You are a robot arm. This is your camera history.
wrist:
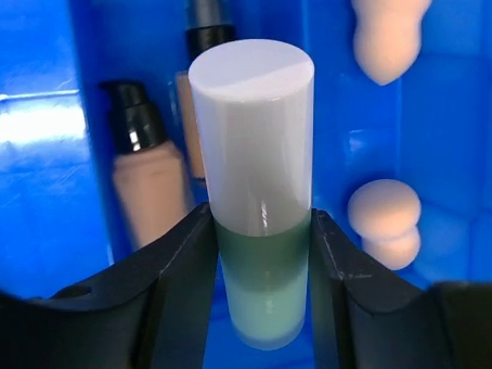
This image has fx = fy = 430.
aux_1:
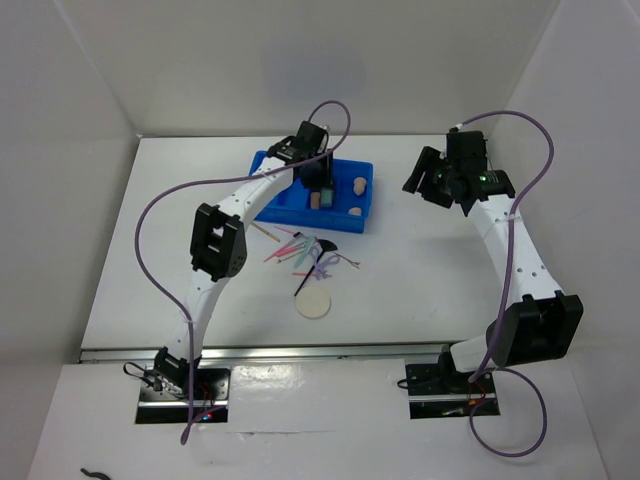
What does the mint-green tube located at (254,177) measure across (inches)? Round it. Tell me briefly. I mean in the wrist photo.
That'd be about 1 inch.
